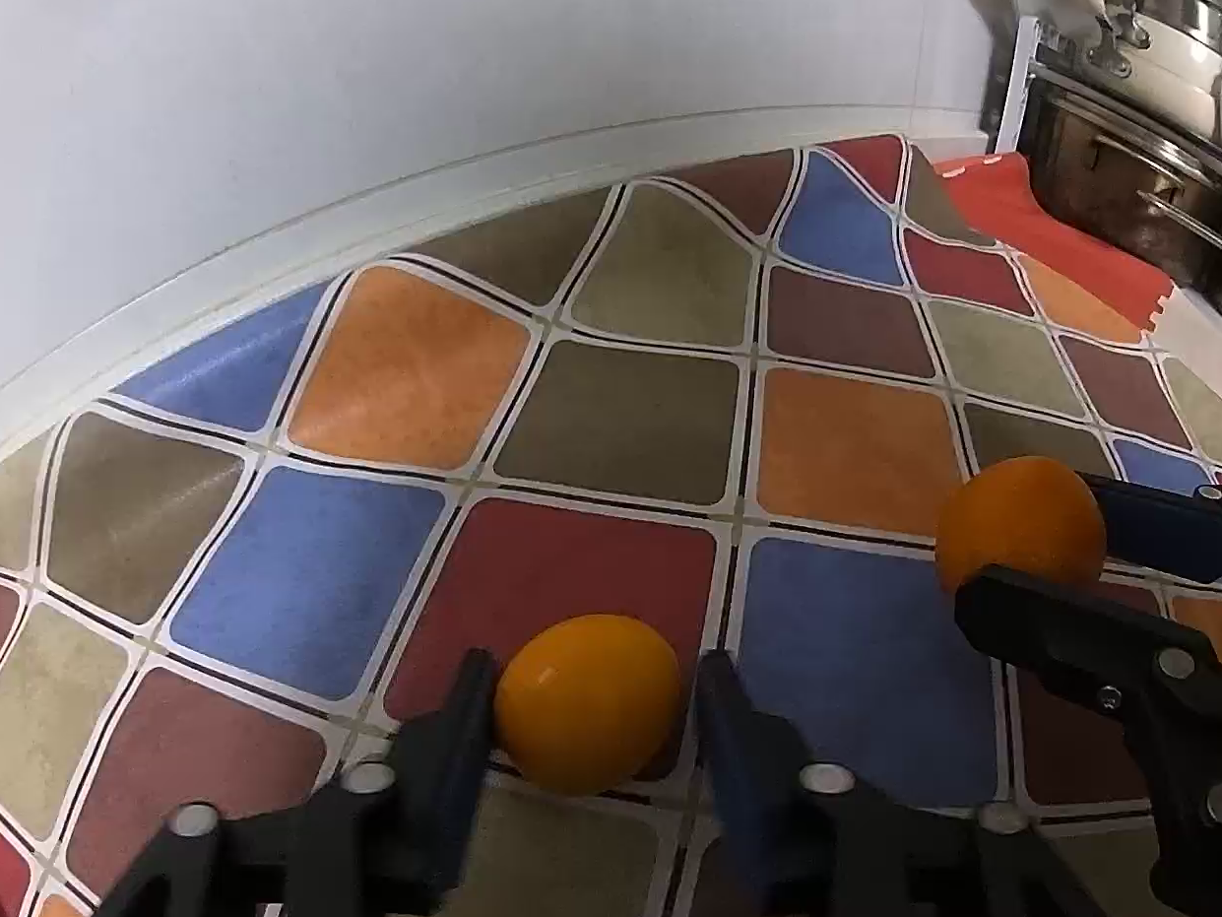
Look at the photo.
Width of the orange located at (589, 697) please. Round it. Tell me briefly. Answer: roughly 0.04 metres
